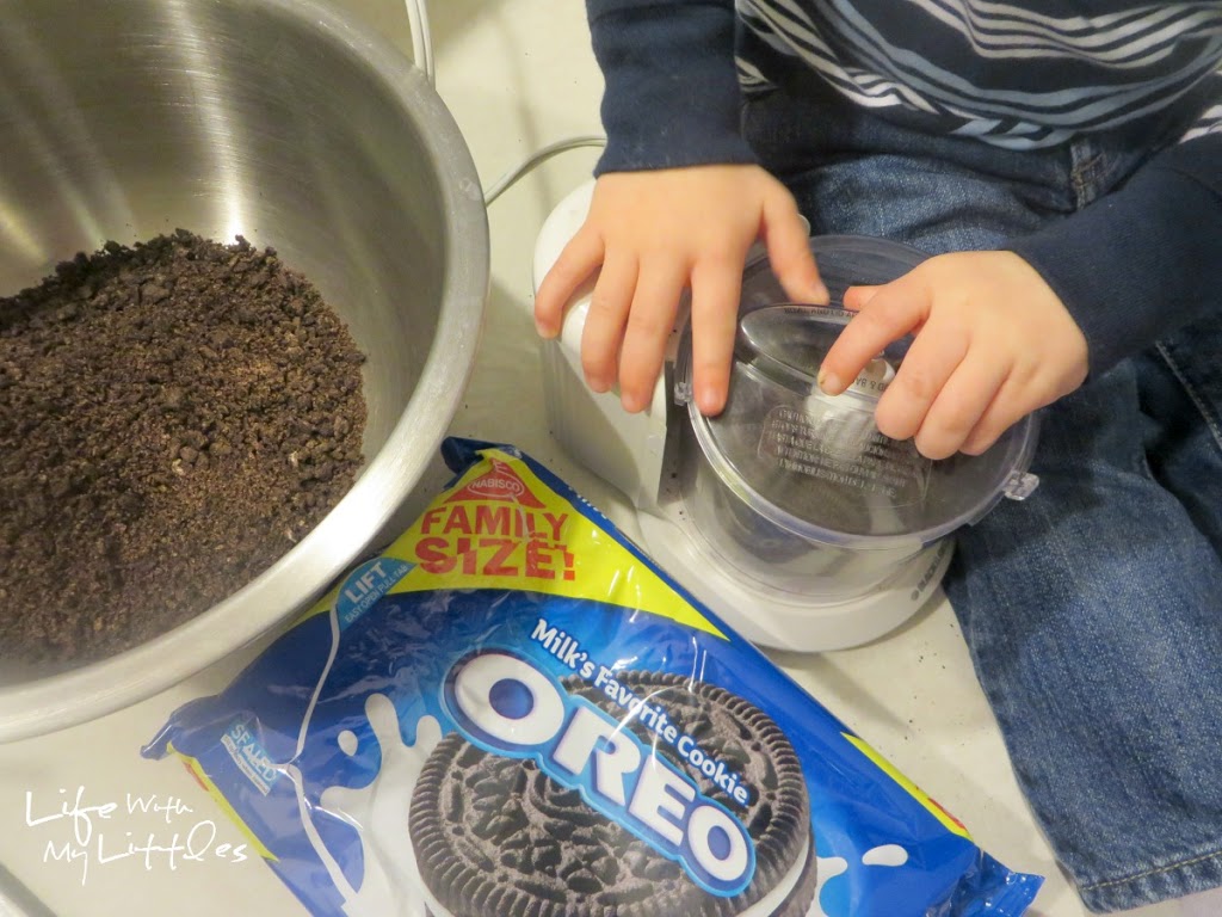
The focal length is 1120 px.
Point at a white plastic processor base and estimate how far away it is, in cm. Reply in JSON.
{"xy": [665, 509], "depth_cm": 42.3}
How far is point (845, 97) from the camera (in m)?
0.415
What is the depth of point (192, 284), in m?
0.409
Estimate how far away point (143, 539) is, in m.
0.357
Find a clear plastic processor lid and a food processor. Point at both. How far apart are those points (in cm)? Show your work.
Clear plastic processor lid: pixel (837, 434), depth ≈ 35.4 cm
Food processor: pixel (778, 461), depth ≈ 35.5 cm
Offset in the image plane ≈ 2.0 cm
Depth offset = 35.5 − 35.4 = 0.1 cm
Straight-line distance = √(offset in the image plane² + depth offset²) = √(2.0² + 0.1²) = 2.0 cm
